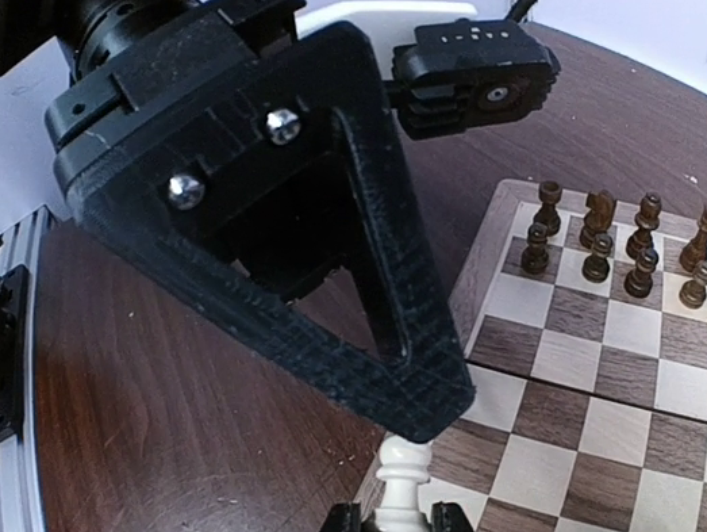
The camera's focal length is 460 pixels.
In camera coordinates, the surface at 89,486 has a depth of 8.8 inches.
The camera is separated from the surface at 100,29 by 4.7 inches.
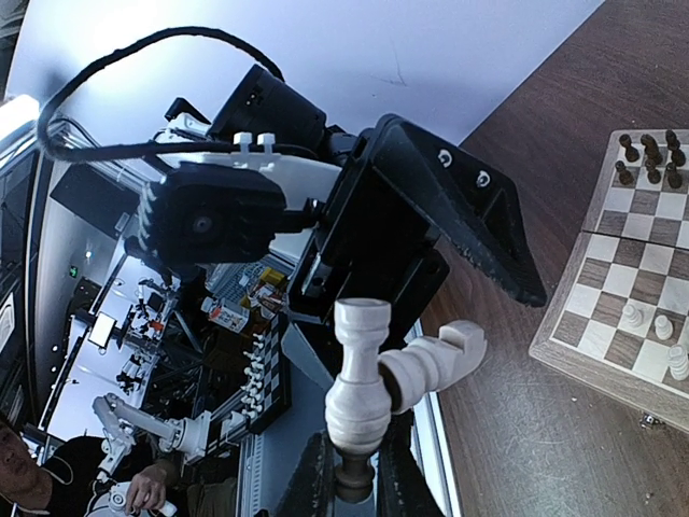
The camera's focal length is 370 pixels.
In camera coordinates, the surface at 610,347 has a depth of 10.2 inches.
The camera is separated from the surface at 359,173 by 5.8 inches.
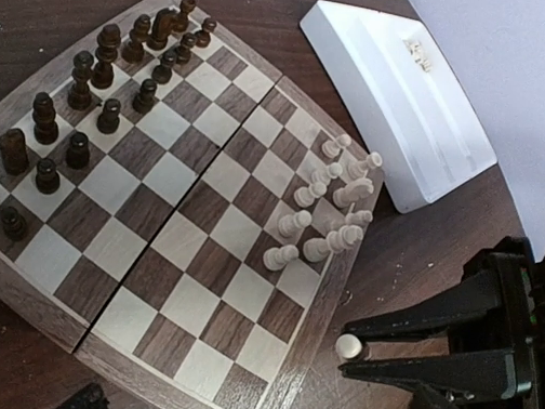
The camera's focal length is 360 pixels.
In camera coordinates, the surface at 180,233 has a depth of 9.0 inches.
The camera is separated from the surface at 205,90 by 10.9 inches.
